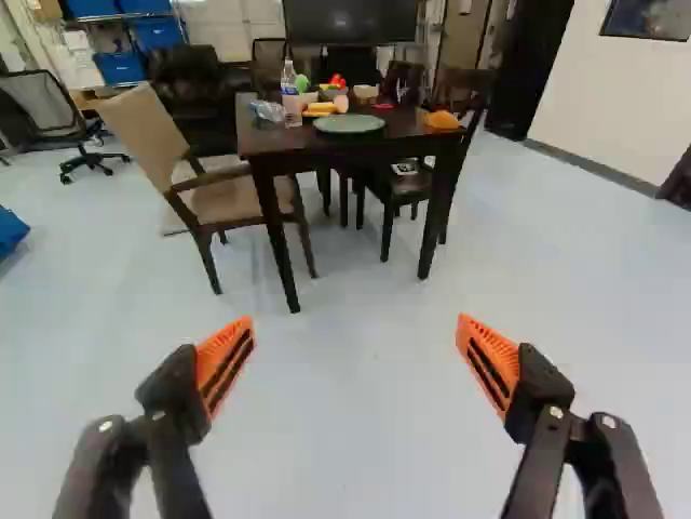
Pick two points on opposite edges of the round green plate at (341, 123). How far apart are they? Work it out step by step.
Real size ~ 24.5 cm
Opposite edges: (313, 123), (384, 123)
Size in the image = 384 - 313 = 71 px
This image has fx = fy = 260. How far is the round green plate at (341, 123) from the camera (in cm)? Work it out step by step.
Depth = focal length * real size / size in the image = 260 * 24.5 / 71 = 89.7 cm
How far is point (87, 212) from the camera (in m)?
1.827
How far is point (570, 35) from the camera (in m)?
2.421
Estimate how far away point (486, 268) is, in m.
1.405
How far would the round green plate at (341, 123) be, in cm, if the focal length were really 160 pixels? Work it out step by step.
Depth = focal length * real size / size in the image = 160 * 24.5 / 71 = 55.2 cm
